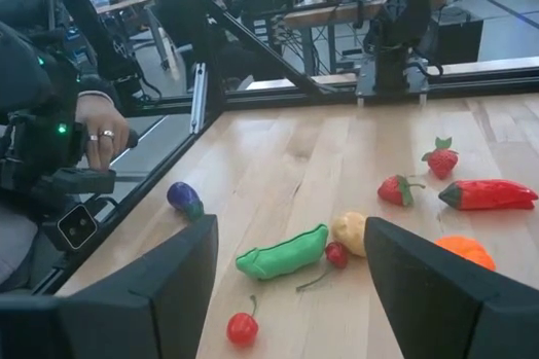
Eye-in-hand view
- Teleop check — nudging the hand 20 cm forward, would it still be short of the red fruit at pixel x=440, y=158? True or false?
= True
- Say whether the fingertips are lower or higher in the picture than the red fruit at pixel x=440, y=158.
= Lower
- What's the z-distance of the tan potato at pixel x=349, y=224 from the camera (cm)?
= 32.3
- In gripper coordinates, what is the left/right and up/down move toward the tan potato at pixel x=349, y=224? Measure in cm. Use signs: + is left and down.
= [-7.6, 9.6]
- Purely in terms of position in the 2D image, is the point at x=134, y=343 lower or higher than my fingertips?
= Lower
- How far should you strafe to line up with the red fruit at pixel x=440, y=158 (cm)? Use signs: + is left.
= -20.9
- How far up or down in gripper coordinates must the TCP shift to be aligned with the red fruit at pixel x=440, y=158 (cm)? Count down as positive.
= 5.8
